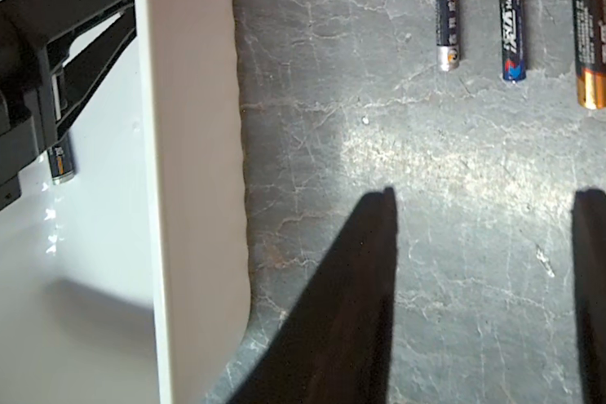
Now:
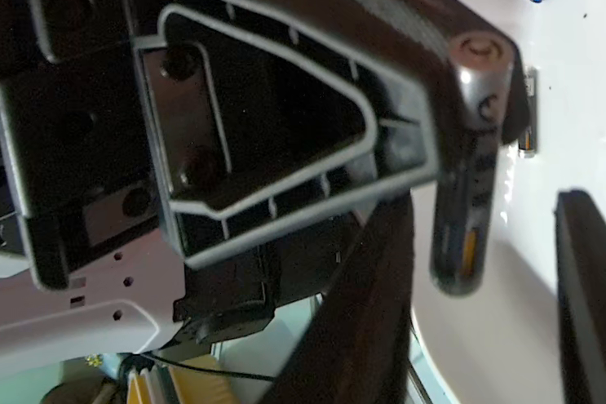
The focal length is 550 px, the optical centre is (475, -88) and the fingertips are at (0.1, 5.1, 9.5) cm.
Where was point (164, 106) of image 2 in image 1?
out of view
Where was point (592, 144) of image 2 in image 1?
[128, 140]
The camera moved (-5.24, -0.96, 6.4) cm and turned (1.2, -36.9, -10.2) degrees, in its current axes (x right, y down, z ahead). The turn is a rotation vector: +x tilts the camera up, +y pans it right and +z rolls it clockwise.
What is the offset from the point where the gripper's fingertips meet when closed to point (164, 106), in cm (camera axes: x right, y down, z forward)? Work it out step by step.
Same point in image 1: out of view, so can't triangulate
Depth by eye ≈ 11.3 cm
Right of the camera ≈ -6.4 cm
Down from the camera ≈ 3.7 cm
From the fingertips = (right, down, depth) - fingertips = (-6.4, 3.7, 11.3) - (0.1, 5.1, 9.5) = (-6.5, -1.4, 1.8) cm
Would the fingertips close on that exact spot? no
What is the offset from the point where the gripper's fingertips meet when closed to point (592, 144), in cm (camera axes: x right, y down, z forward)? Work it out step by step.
Same point in image 1: (128, 140)
Lens distortion: small
Corrected for the turn = (128, 140) rotated by (-1.2, 36.9, 10.2) degrees = (488, 88)
Disparity in x = 488 - 592 = -104 px
Pixels from centre = 488 - 475 = 13 px
Depth = (focal length * move right - pixels from centre * move ahead) / disparity = (550 * (-5.24) - 13 * 6.4) / (-104) = (-2882 - 83.2) / (-104) = -2965.2 / (-104) = 28.5 cm
Right of the camera ≈ 6.1 cm
Down from the camera ≈ 11.2 cm
From the fingertips = (right, down, depth) - fingertips = (6.1, 11.2, 28.5) - (0.1, 5.1, 9.5) = (6.0, 6.1, 19.0) cm
Would the fingertips close on that exact spot? no
